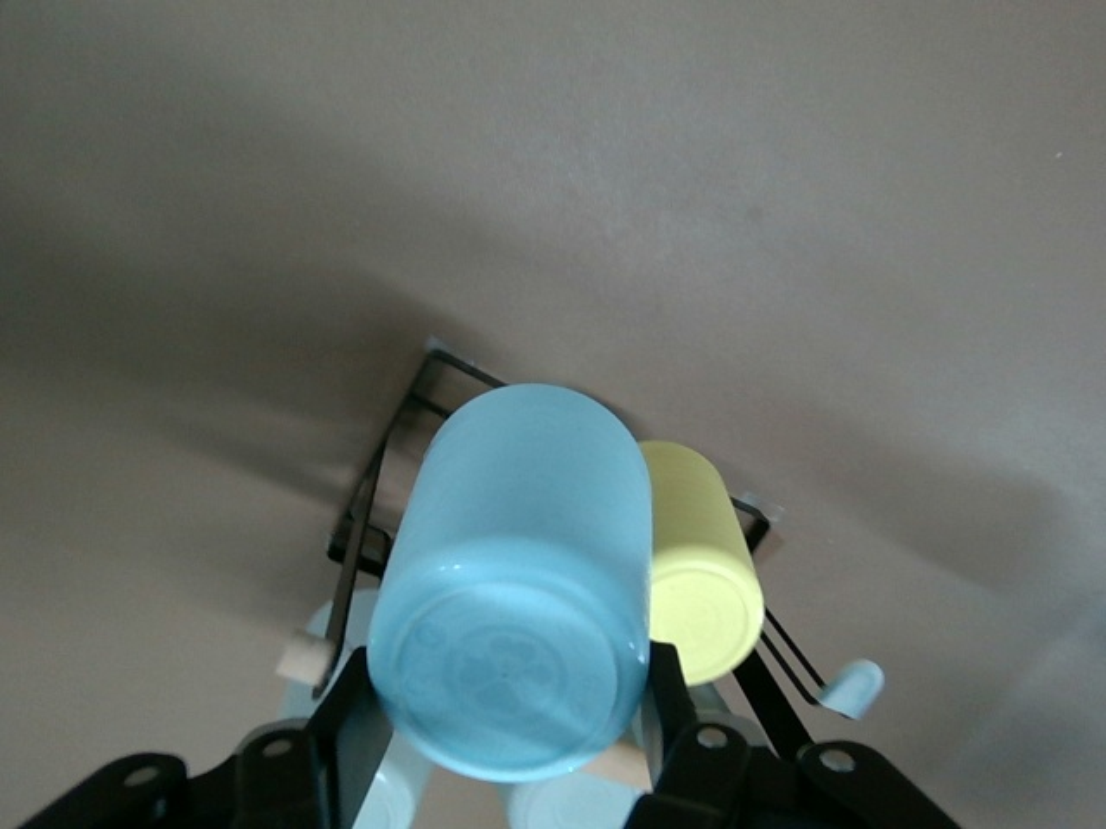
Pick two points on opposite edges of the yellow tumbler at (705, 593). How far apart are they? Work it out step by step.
Physical span ≈ 9.8 cm
Edge pixels: (698, 455), (710, 679)
Span in pixels = √((710 - 698)² + (679 - 455)²) = 224 px
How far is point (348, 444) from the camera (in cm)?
36.1
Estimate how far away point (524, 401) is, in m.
0.184
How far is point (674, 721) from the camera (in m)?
0.123
